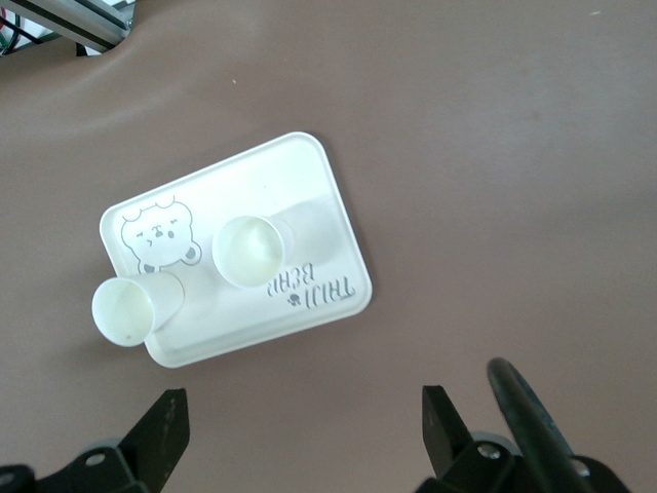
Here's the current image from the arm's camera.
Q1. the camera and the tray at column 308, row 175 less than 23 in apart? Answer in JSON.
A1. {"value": true}

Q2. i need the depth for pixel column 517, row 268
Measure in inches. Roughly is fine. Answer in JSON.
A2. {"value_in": 17}

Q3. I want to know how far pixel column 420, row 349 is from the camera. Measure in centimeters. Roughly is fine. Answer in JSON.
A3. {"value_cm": 47}

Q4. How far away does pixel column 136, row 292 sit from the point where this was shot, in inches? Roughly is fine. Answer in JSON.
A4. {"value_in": 18}

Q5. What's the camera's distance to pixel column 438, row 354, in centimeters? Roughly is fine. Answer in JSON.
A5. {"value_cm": 47}

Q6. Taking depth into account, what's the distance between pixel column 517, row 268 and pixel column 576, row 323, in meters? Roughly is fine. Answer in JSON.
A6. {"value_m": 0.09}

